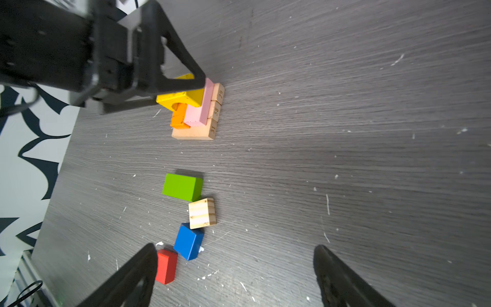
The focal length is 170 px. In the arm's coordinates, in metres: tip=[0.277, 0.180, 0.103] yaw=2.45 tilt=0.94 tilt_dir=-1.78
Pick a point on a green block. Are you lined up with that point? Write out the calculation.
Green block: at (181, 187)
Where the gripper would land if lowered straight down: (283, 237)
Offset right in the picture ≈ -0.128 m
Offset up in the picture ≈ 0.054 m
Picture right, in the arm's axes = (cos(yaw), sin(yaw)) = (cos(2.45), sin(2.45)) = (-0.770, 0.638)
Picture up, in the arm's axes = (-sin(yaw), cos(yaw)) = (-0.638, -0.770)
Move = offset right · picture right + offset up · picture up = -0.128 · (-0.770, 0.638) + 0.054 · (-0.638, -0.770) = (0.064, -0.123) m
Goal = tip + move = (0.277, 0.180) + (0.064, -0.123) = (0.341, 0.057) m
Length of the move = √(0.064² + (-0.123)²) = 0.139 m
Lined up (within 0.02 m)? 0.139 ≥ 0.02, so no
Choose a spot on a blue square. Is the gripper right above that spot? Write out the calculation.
Blue square: at (186, 246)
Where the gripper would land if lowered straight down: (283, 237)
Offset right in the picture ≈ -0.111 m
Offset up in the picture ≈ -0.013 m
Picture right, in the arm's axes = (cos(yaw), sin(yaw)) = (cos(2.45), sin(2.45)) = (-0.770, 0.638)
Picture up, in the arm's axes = (-sin(yaw), cos(yaw)) = (-0.638, -0.770)
Move = offset right · picture right + offset up · picture up = -0.111 · (-0.770, 0.638) + (-0.013) · (-0.638, -0.770) = (0.094, -0.061) m
Goal = tip + move = (0.277, 0.180) + (0.094, -0.061) = (0.371, 0.119) m
Length of the move = √(0.094² + (-0.061)²) = 0.112 m
Lined up (within 0.02 m)? 0.112 ≥ 0.02, so no
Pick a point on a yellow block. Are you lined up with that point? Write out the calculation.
Yellow block: at (191, 97)
Where the gripper would land if lowered straight down: (283, 237)
Offset right in the picture ≈ -0.083 m
Offset up in the picture ≈ 0.149 m
Picture right, in the arm's axes = (cos(yaw), sin(yaw)) = (cos(2.45), sin(2.45)) = (-0.770, 0.638)
Picture up, in the arm's axes = (-sin(yaw), cos(yaw)) = (-0.638, -0.770)
Move = offset right · picture right + offset up · picture up = -0.083 · (-0.770, 0.638) + 0.149 · (-0.638, -0.770) = (-0.031, -0.168) m
Goal = tip + move = (0.277, 0.180) + (-0.031, -0.168) = (0.246, 0.012) m
Length of the move = √((-0.031)² + (-0.168)²) = 0.171 m
Lined up (within 0.02 m)? 0.171 ≥ 0.02, so no
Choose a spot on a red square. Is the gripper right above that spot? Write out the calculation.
Red square: at (167, 257)
Where the gripper would land if lowered straight down: (283, 237)
Offset right in the picture ≈ -0.144 m
Offset up in the picture ≈ -0.027 m
Picture right, in the arm's axes = (cos(yaw), sin(yaw)) = (cos(2.45), sin(2.45)) = (-0.770, 0.638)
Picture up, in the arm's axes = (-sin(yaw), cos(yaw)) = (-0.638, -0.770)
Move = offset right · picture right + offset up · picture up = -0.144 · (-0.770, 0.638) + (-0.027) · (-0.638, -0.770) = (0.128, -0.071) m
Goal = tip + move = (0.277, 0.180) + (0.128, -0.071) = (0.405, 0.109) m
Length of the move = √(0.128² + (-0.071)²) = 0.146 m
Lined up (within 0.02 m)? 0.146 ≥ 0.02, so no
